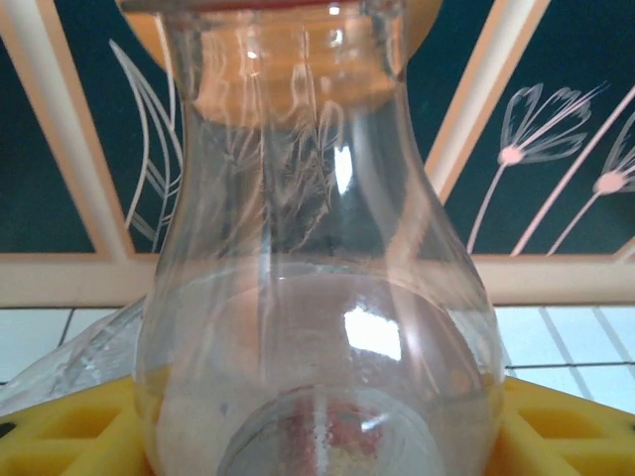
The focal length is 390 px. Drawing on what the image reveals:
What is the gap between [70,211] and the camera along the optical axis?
15.63 inches

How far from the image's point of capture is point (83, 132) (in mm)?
332

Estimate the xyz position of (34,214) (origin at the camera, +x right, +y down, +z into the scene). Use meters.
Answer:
(-0.286, -0.026, 0.395)

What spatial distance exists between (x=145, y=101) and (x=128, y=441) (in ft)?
1.026

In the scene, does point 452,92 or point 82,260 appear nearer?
point 452,92

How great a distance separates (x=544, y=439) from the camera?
2.38 inches

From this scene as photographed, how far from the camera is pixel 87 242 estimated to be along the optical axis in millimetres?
434

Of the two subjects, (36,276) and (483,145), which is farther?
(36,276)

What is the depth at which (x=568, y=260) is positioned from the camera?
0.566m

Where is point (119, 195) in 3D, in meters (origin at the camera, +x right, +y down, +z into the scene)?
(-0.195, -0.044, 0.389)

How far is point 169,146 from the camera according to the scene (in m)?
0.351

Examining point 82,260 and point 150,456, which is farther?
point 82,260

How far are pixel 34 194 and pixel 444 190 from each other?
0.420m

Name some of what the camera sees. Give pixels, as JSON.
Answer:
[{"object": "clear bottle", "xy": [317, 297]}]

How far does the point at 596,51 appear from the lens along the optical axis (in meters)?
0.325

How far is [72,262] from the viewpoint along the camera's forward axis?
17.99 inches

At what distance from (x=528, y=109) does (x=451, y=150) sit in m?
0.075

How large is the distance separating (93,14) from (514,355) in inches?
24.55
